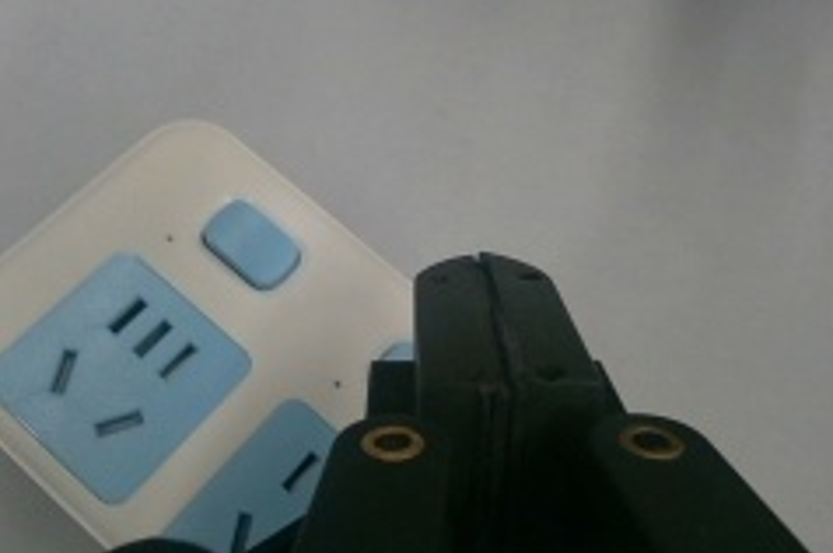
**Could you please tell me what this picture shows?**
A black gripper is held over a white power strip with light blue sockets and switches, resting on a plain grey surface.

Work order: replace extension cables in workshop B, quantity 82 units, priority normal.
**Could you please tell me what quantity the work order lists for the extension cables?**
The work order lists 82 units.

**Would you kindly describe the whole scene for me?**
A white power strip with rounded corners and light blue outlets lies at an angle on the left, running out of the frame. A black gripper with its jaws together reaches in from the bottom and covers part of it. The rest of the view is a plain, greyish surface.

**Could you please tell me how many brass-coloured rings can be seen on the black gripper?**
Two rings.

